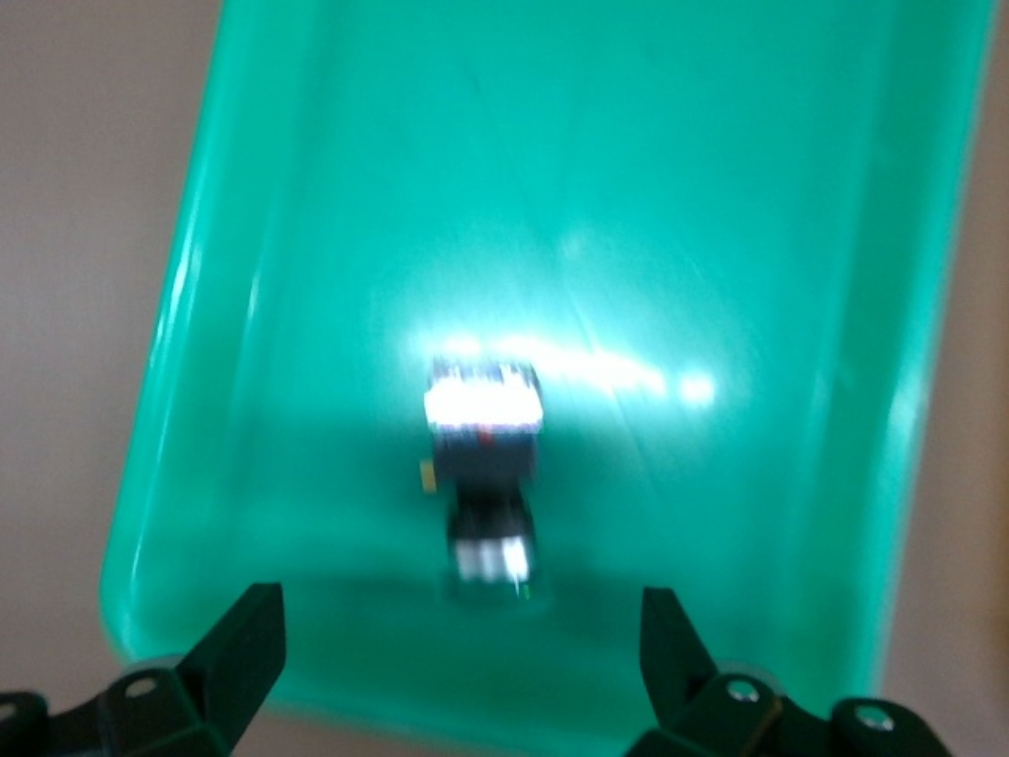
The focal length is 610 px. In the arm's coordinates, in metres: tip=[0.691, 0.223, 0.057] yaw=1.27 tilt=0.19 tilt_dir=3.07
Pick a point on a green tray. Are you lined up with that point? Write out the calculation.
Green tray: at (681, 204)
Spot straight below the gripper: (478, 574)
Error right in the picture ≈ 0.074 m
Error up in the picture ≈ 0.128 m
Picture right, in the arm's axes = (cos(yaw), sin(yaw)) = (cos(1.27), sin(1.27)) = (0.296, 0.955)
Picture up, in the arm's axes = (-sin(yaw), cos(yaw)) = (-0.955, 0.296)
Move = error right × picture right + error up × picture up = 0.074 × (0.296, 0.955) + 0.128 × (-0.955, 0.296) = (-0.100, 0.109) m
New position = tip + move = (0.691, 0.223) + (-0.100, 0.109) = (0.591, 0.332) m
Length of the move = √((-0.100)² + 0.109²) = 0.148 m
Lined up (within 0.02 m)? 0.148 ≥ 0.02, so no
